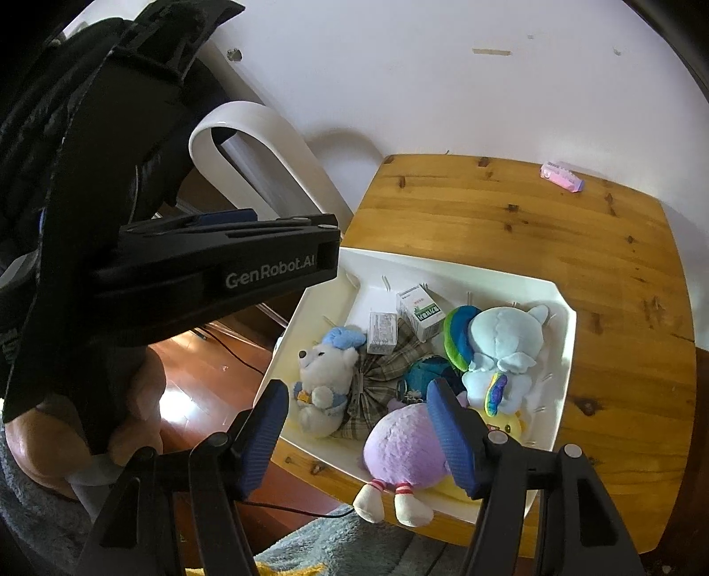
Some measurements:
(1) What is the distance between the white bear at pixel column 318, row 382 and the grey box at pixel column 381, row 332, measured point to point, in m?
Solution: Somewhere around 0.091 m.
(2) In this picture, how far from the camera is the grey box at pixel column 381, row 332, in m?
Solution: Its depth is about 0.304 m.
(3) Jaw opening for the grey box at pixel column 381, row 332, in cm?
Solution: Somewhere near 3.3 cm.
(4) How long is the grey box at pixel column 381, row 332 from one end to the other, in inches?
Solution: Looks like 2.0 in.
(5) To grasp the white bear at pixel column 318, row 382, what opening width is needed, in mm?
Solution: Just about 63 mm.
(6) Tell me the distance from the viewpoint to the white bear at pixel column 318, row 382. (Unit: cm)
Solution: Roughly 30.0 cm.
